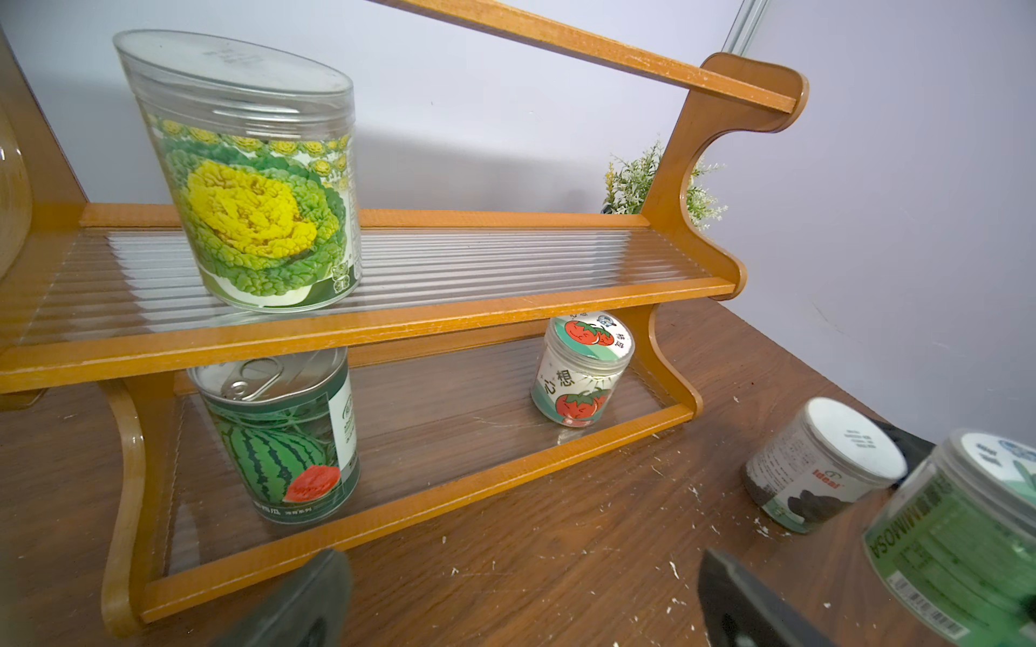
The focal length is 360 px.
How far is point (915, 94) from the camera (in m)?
0.515
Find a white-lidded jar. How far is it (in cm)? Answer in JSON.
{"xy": [824, 466], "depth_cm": 31.7}
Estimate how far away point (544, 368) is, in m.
0.349
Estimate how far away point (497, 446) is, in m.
0.340
